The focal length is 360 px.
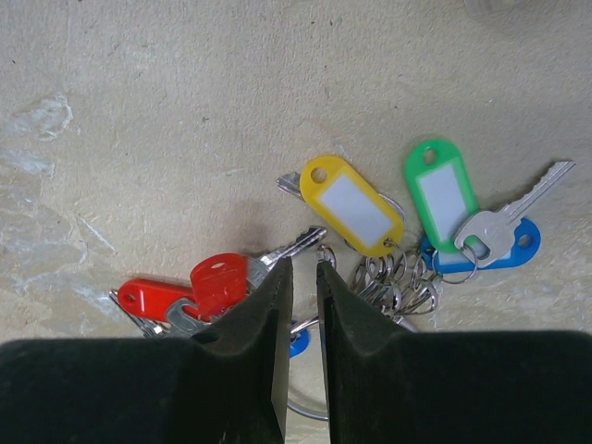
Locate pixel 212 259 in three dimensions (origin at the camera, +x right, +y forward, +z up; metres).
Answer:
(-0.034, 0.137, -0.012)

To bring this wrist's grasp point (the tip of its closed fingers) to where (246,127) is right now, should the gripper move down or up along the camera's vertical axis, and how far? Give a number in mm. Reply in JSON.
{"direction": "up", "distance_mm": 53}

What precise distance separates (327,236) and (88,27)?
0.381ft

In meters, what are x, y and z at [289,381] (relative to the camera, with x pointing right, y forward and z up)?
(-0.007, 0.202, -0.086)

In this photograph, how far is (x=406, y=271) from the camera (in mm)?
161

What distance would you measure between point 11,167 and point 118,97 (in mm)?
59

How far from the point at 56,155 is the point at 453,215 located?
0.529 ft

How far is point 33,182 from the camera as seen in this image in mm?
151

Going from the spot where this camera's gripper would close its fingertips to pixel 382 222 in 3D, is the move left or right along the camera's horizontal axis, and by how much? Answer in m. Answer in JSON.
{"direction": "right", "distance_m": 0.034}

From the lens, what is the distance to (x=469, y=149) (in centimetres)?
13.7

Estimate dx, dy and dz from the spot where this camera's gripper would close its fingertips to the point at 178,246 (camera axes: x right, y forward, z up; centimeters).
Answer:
(-5.4, 1.3, 0.7)

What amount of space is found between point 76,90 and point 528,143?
170 millimetres

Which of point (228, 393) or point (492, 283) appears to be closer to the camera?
point (228, 393)

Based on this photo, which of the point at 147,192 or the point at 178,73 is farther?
the point at 147,192

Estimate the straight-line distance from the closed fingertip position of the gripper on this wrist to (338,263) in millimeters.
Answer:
22

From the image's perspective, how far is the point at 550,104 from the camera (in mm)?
128

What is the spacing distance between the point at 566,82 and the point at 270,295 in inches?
4.89

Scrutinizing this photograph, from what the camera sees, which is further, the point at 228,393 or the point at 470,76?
the point at 470,76

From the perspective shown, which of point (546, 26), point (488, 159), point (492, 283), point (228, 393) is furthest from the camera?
point (492, 283)

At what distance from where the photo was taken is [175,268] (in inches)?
6.63

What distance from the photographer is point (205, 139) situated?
0.139 metres

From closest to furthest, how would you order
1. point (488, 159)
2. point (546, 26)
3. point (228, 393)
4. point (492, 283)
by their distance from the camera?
point (228, 393) → point (546, 26) → point (488, 159) → point (492, 283)

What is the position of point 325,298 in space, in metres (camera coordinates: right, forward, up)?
(0.006, 0.102, -0.020)

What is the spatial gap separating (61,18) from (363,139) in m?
0.112

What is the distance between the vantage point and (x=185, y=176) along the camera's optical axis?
14.7 centimetres

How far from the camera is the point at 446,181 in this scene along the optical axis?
138 millimetres

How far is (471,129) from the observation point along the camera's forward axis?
13.3 centimetres
